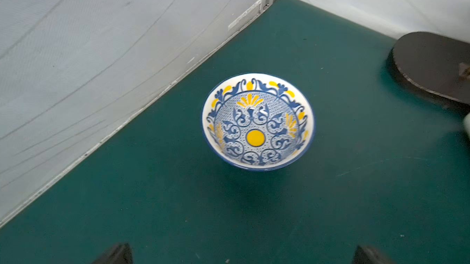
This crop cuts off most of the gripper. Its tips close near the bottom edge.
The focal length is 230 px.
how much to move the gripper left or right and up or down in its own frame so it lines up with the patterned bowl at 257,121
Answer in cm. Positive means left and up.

(-1.9, -3.8)

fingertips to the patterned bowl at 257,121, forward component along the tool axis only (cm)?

20.8

